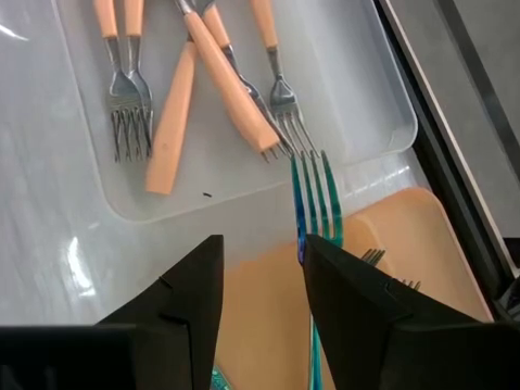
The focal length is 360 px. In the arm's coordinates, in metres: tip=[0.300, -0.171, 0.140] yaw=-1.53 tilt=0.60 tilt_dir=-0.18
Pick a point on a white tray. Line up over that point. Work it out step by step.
White tray: pixel (251, 189)
Going straight down, the gripper lands at: (223, 266)
Offset right in the image ≈ 0.018 m
Offset up in the image ≈ 0.054 m
Image right, in the arm's axes = (cos(yaw), sin(yaw)) = (cos(-1.53), sin(-1.53)) = (0.041, -0.999)
Image up, in the arm's axes = (-sin(yaw), cos(yaw)) = (0.999, 0.041)
Move = offset right * image right + offset up * image up = 0.018 * (0.041, -0.999) + 0.054 * (0.999, 0.041) = (0.055, -0.016) m
Target = tip + move = (0.300, -0.171) + (0.055, -0.016) = (0.355, -0.187) m
Distance to move = sqrt(0.055^2 + (-0.016)^2) = 0.057 m
Lined up to begin with (within 0.02 m)? 0.057 >= 0.02, so no
